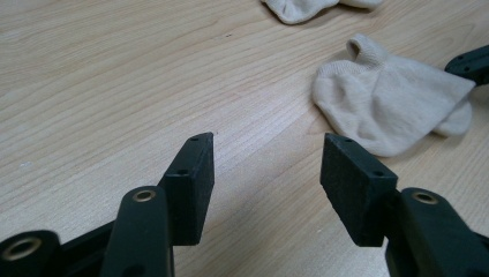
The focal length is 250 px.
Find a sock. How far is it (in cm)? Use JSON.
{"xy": [388, 98], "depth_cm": 18.0}
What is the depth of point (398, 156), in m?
0.161
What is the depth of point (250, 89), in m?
0.178
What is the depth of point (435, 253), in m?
0.048
